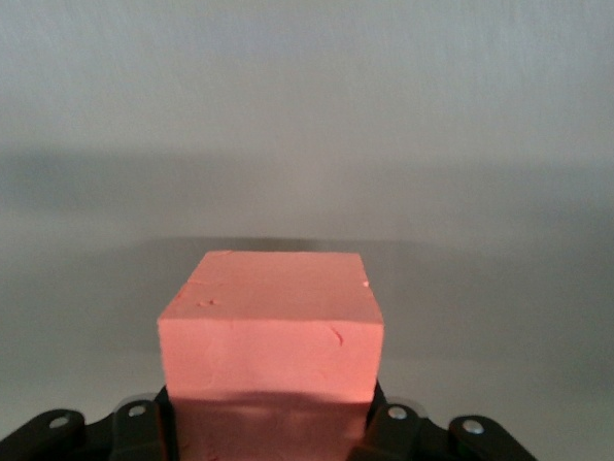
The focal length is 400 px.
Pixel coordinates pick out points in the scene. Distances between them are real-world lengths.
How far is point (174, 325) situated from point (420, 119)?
14.5cm

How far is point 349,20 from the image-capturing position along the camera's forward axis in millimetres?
177

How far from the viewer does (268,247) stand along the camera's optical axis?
211mm

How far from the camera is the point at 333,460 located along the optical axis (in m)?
0.123

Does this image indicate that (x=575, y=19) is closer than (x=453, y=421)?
No

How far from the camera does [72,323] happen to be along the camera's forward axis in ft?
0.736

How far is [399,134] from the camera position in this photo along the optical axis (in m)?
0.193

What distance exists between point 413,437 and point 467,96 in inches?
5.97

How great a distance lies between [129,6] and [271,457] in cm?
18.9

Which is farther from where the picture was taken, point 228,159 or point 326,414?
point 228,159

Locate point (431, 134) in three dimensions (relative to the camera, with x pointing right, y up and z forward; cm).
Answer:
(6.0, 4.6, 19.3)

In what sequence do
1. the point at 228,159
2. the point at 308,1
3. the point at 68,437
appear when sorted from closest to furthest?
the point at 68,437 < the point at 308,1 < the point at 228,159

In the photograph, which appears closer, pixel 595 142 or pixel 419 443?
pixel 419 443

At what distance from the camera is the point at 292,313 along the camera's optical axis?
4.51 inches

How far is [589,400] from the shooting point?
242 mm

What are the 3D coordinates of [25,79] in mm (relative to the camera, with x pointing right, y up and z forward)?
(-131, 70, 184)

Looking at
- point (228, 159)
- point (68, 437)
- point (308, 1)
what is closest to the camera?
point (68, 437)

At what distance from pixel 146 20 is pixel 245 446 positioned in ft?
0.580

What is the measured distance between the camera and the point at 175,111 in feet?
0.620

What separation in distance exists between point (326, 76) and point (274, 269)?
9.5cm

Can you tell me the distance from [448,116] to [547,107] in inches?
1.84

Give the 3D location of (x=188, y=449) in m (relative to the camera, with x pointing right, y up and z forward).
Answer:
(-0.037, -0.068, 0.122)

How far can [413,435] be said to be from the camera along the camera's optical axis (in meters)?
0.104
